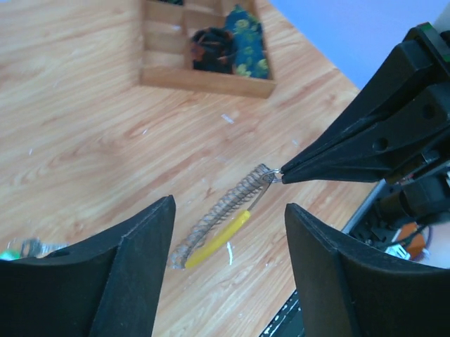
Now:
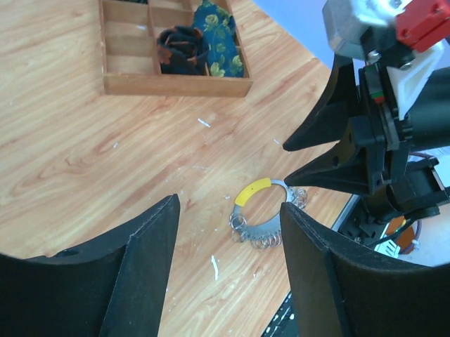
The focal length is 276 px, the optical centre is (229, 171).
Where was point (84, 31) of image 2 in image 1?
[123, 27]
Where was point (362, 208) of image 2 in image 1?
[374, 213]
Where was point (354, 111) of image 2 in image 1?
moved
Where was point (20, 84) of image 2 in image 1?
[64, 69]
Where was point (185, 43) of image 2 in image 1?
[217, 43]
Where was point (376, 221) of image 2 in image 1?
[388, 226]
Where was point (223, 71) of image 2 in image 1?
[249, 72]
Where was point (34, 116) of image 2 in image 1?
[74, 99]
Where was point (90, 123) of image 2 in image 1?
[123, 110]
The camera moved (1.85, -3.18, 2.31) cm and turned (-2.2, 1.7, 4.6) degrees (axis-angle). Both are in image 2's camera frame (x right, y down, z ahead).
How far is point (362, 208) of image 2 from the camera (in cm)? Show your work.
Same point in image 1: (374, 213)
Lens distortion: small
Corrected for the turn = (374, 213) rotated by (2.2, -1.7, -4.6) degrees = (366, 190)
Shift in y = 190 - 208 = -18 px
Pixels from centre = 190 - 171 = 19 px
Depth = (focal length * move down - pixels from centre * move ahead) / shift = (276 * (-3.18) - 19 * 2.31) / (-18) = (-877.68 - 43.89) / (-18) = -921.57 / (-18) = 51.2 cm
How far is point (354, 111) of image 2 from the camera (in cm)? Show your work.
Same point in image 1: it moved, so can't triangulate
Depth ~ 23.4 cm
